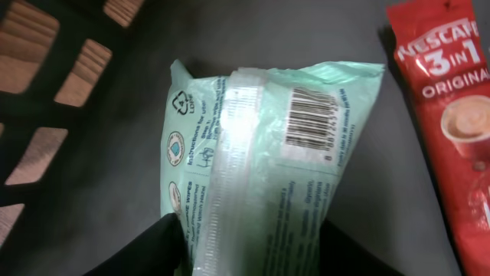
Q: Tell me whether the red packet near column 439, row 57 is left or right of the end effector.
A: right
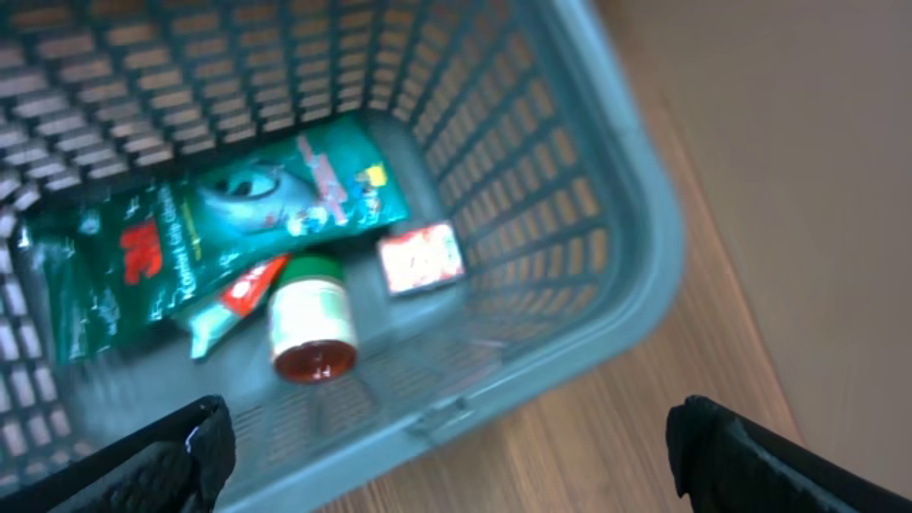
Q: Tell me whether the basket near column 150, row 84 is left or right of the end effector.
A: left
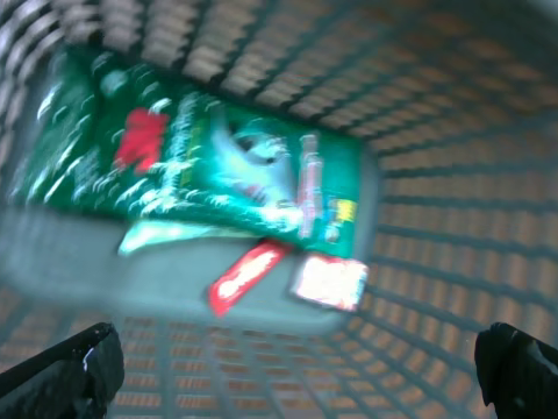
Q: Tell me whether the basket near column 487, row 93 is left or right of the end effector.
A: right
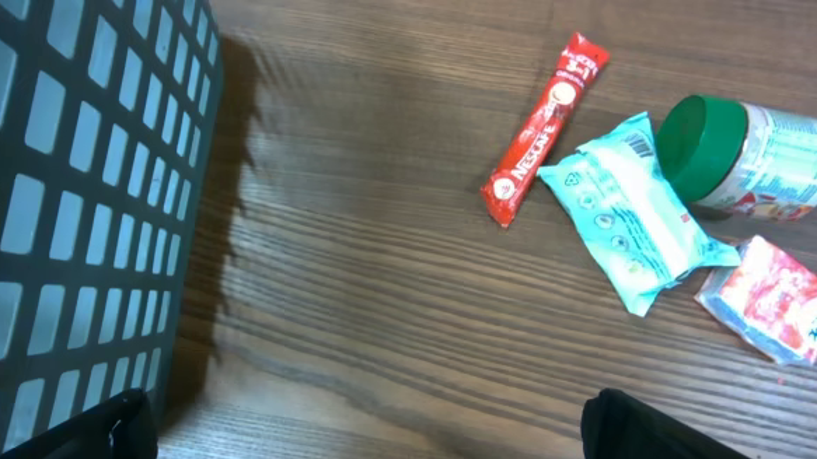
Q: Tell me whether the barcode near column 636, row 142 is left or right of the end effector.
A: right
